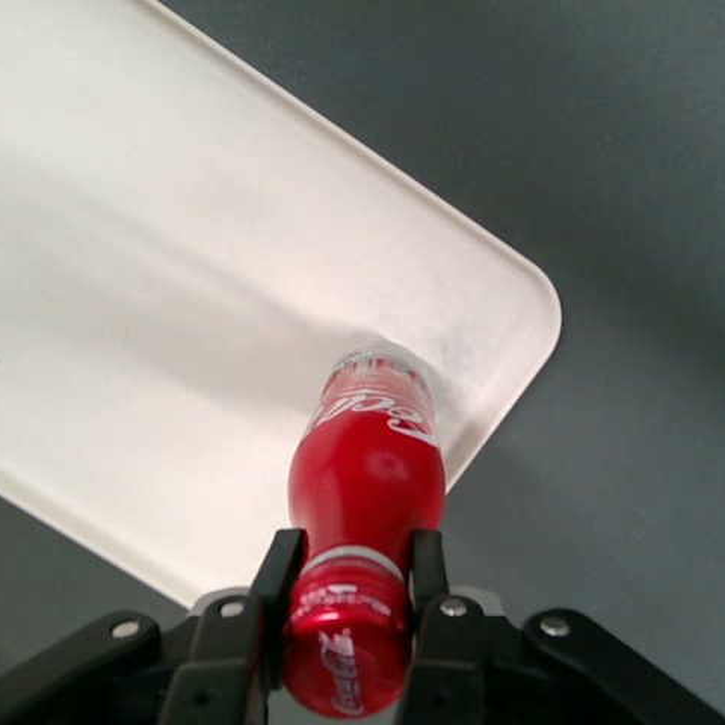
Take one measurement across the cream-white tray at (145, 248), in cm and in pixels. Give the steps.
Actual span: about 27.2 cm
Opposite edges: (10, 500), (285, 94)
Span in pixels = sqrt((285 - 10)^2 + (500 - 94)^2) = 490 px
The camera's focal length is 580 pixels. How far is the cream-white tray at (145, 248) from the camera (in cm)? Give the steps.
Depth = focal length * actual span / span in pixels = 580 * 27.2 / 490 = 32.2 cm
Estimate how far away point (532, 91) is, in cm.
28.3
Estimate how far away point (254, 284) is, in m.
0.304
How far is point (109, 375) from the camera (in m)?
0.315
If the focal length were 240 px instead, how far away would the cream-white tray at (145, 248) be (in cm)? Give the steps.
Depth = focal length * actual span / span in pixels = 240 * 27.2 / 490 = 13.3 cm
